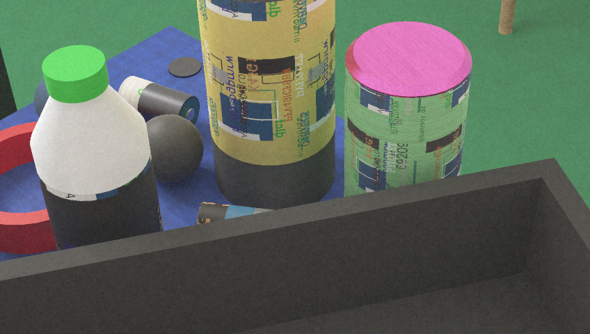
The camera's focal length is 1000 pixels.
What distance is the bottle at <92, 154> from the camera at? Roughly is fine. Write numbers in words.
forty-eight centimetres
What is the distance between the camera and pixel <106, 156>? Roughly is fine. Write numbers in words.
forty-nine centimetres
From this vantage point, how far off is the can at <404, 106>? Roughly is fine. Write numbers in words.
fifty centimetres
